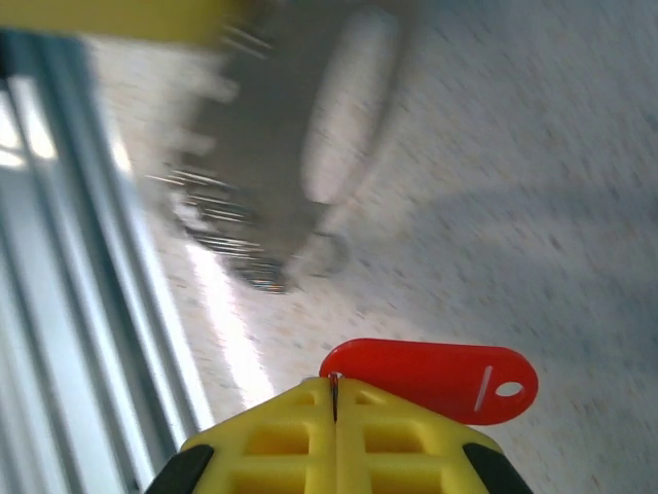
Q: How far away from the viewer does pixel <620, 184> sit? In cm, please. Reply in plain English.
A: The distance from the camera to pixel <620, 184> is 19.0 cm.
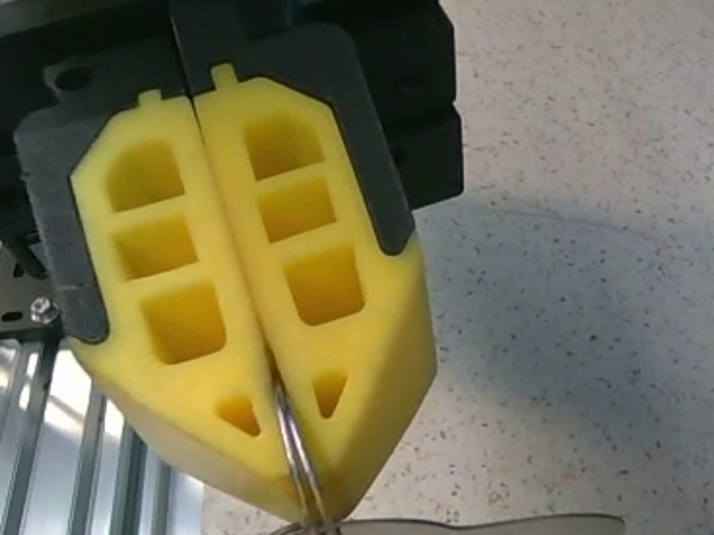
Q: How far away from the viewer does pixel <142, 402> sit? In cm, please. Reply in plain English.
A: The distance from the camera to pixel <142, 402> is 10.2 cm.
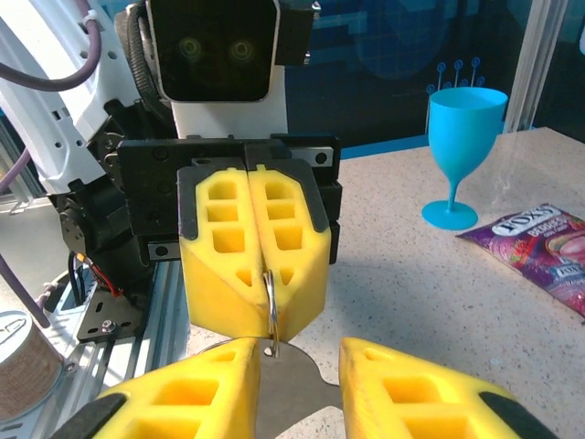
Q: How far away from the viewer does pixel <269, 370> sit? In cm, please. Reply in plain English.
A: The distance from the camera to pixel <269, 370> is 11.3 cm.
